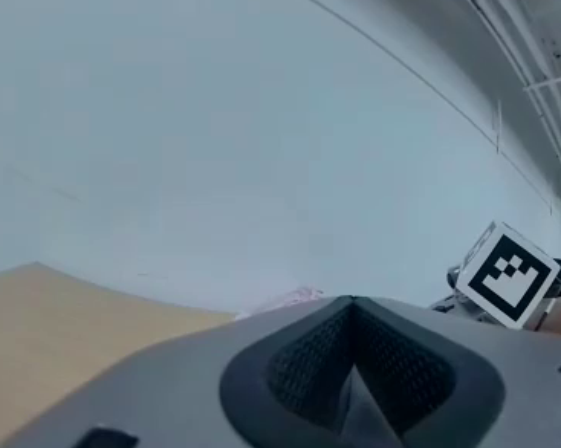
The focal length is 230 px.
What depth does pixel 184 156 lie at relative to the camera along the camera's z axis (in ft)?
2.542

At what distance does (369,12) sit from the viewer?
94.2cm

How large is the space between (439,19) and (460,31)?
383 millimetres

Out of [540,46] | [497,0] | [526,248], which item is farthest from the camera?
[540,46]

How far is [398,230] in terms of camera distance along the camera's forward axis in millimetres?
1053

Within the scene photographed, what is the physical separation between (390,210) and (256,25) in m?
1.051

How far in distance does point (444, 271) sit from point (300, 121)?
121.3cm

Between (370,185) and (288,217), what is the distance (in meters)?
0.420

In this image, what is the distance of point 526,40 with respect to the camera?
0.722m

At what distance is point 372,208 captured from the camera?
3.279ft

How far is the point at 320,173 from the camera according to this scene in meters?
0.914

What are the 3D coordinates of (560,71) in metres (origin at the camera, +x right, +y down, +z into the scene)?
(3.582, -1.977, 1.133)

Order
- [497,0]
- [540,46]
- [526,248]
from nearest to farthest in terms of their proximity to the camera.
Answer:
[526,248], [497,0], [540,46]

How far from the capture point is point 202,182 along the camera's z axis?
0.798 m

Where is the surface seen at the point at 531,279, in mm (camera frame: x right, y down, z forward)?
(185, 54, 111)

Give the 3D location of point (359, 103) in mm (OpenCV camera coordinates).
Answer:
(353, -574, 950)

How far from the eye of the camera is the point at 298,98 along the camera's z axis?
34.15 inches

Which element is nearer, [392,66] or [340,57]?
[340,57]

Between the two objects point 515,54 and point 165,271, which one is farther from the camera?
point 515,54

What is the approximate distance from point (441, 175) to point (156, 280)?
4.912 ft

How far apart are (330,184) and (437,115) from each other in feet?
3.142

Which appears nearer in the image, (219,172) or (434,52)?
(219,172)

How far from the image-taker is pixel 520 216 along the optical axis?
63.39 inches
